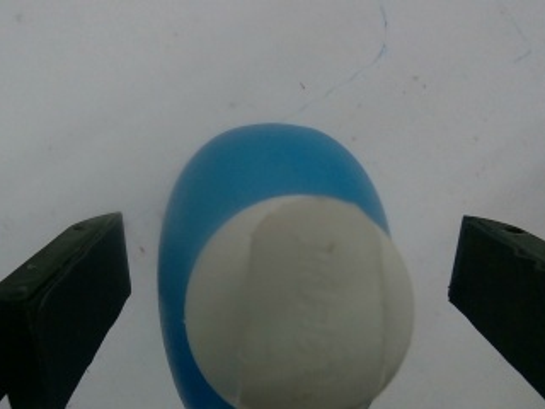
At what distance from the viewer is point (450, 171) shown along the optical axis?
25.3cm

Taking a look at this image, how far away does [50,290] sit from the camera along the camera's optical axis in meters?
0.062

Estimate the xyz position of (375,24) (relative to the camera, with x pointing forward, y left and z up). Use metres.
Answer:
(0.250, -0.068, 0.120)

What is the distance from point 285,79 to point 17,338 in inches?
8.57

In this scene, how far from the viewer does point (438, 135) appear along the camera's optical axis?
25.3 centimetres

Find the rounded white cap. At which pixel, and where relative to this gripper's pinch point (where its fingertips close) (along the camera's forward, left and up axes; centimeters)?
(298, 302), offset (-7.0, 0.0, -0.4)

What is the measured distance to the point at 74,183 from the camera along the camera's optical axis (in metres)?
0.228

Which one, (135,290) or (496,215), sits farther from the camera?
(496,215)

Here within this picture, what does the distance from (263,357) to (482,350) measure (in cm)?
26.4

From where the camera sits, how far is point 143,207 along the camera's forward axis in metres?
0.232

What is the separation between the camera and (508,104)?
0.847 feet

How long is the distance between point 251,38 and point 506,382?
28.5 cm

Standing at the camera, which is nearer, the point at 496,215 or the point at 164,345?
the point at 164,345

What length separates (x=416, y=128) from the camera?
25.1 cm

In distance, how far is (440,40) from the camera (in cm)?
25.4

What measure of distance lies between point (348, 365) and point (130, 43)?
0.247 metres

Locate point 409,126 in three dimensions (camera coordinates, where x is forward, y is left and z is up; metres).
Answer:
(0.251, -0.091, 0.052)

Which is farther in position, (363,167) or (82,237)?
(363,167)
